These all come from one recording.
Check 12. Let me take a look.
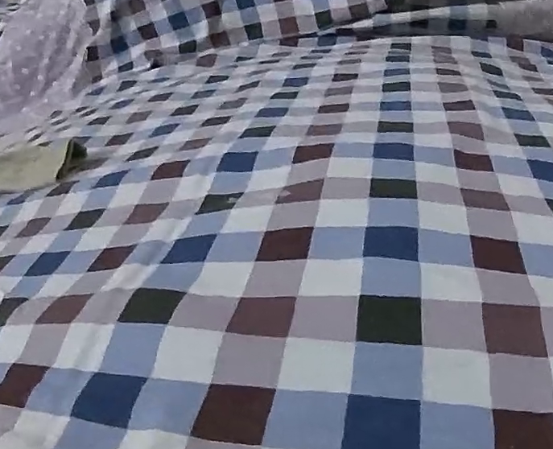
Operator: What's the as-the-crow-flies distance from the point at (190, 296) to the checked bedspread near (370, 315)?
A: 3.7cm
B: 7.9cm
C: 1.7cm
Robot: B
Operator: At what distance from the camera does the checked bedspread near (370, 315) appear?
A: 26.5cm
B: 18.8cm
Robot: B
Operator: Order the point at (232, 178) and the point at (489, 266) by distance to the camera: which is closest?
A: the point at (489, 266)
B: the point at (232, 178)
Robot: A
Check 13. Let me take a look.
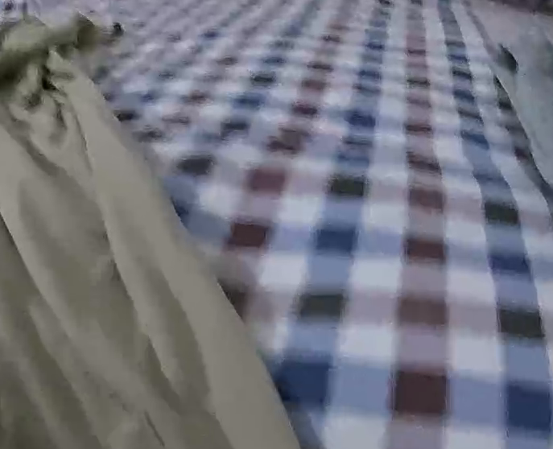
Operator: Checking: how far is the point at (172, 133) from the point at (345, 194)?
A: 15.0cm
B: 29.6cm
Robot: A
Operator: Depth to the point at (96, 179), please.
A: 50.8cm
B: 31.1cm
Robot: B
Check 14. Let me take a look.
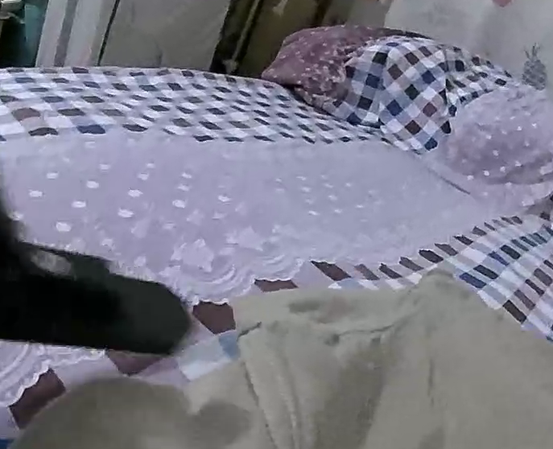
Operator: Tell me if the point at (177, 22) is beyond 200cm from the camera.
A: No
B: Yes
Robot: A
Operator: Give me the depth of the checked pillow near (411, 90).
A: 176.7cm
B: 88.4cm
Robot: B
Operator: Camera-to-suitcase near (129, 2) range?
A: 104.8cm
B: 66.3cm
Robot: A
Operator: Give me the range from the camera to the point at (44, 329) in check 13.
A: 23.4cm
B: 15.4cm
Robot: A
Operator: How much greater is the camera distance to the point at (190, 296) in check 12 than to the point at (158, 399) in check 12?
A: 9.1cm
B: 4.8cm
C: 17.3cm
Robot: B
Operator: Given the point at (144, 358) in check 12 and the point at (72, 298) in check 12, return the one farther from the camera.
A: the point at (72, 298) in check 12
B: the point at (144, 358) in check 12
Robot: A
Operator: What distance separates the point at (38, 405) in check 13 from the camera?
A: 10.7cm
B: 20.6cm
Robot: B
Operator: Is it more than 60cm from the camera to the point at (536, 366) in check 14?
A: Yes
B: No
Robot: B
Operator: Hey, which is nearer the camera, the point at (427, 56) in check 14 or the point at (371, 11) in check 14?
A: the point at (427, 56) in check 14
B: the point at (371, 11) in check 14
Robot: A
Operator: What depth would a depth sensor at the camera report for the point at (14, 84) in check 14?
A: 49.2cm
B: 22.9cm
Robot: A
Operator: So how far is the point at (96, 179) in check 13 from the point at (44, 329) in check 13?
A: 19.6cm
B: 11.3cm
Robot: B
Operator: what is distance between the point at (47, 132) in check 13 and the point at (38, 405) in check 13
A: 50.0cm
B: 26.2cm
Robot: B
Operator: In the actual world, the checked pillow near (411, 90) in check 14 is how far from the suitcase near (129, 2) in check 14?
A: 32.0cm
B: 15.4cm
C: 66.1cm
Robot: C
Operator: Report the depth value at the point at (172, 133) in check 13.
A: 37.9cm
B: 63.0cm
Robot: A
